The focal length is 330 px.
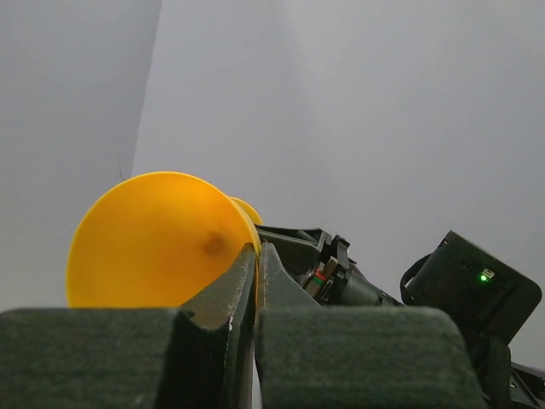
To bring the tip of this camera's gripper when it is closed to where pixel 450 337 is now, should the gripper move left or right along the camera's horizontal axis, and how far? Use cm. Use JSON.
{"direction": "right", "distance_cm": 2.4}

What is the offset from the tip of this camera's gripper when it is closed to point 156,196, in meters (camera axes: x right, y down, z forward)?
(-0.049, -0.025, 0.007)

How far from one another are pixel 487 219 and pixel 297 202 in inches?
11.78

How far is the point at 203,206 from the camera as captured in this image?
0.530 ft

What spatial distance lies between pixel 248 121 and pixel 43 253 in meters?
0.460

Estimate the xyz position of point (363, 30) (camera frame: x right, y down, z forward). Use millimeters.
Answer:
(141, -285, 530)

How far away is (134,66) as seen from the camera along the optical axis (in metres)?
0.682

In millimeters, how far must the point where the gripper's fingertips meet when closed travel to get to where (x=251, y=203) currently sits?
497

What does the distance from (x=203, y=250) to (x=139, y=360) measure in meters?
0.146

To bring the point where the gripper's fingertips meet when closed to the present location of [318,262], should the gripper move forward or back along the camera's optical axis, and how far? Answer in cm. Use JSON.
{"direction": "forward", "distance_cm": 8.4}

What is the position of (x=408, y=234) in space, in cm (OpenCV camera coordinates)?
(21.5, 4.2, 53.9)

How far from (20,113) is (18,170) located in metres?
0.092

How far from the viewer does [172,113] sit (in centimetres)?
69.5

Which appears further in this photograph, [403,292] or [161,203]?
[403,292]

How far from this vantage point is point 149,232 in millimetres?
164

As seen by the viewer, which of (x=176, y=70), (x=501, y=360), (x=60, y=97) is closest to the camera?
(x=501, y=360)

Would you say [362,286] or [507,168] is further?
[507,168]

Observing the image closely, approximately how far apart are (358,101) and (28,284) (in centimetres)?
67.8

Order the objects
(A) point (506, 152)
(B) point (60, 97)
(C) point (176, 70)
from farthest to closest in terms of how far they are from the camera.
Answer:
(C) point (176, 70) > (B) point (60, 97) > (A) point (506, 152)

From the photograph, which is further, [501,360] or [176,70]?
[176,70]

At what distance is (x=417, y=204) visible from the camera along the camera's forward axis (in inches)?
20.79

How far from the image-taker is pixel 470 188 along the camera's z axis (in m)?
0.497

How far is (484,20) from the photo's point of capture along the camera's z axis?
18.29 inches

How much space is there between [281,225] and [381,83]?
293 millimetres

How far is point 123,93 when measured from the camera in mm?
678

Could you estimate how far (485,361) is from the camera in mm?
228

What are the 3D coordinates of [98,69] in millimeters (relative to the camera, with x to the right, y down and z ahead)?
(-329, -258, 614)
